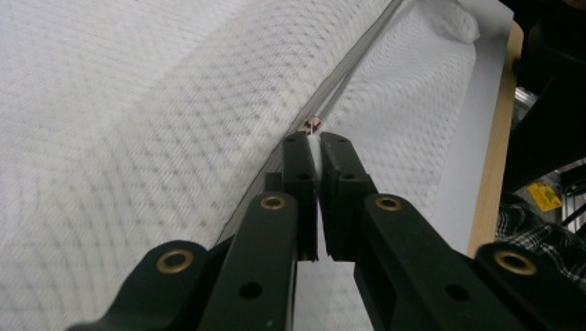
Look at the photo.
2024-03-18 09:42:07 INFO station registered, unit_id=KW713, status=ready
The spot at pixel (454, 153) and the spot at pixel (449, 248): distance? Use mm.
Answer:
179 millimeters
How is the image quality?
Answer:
Fairly soft and slightly grainy
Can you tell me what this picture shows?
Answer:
A black two-fingered gripper is reaching toward a small coppery metal piece on a grey strip running across white textured fabric.
Please tell me the depth of the white cloth seen at (140, 124) as seen from the camera. Use mm.
Answer:
Depth: 146 millimeters.
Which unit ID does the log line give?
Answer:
KW713
What's the depth of the spot at pixel (454, 153) in this frame? Use mm.
Answer:
Close to 215 millimeters.
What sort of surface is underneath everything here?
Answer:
It looks like a pale tabletop with a light wood-coloured edge.
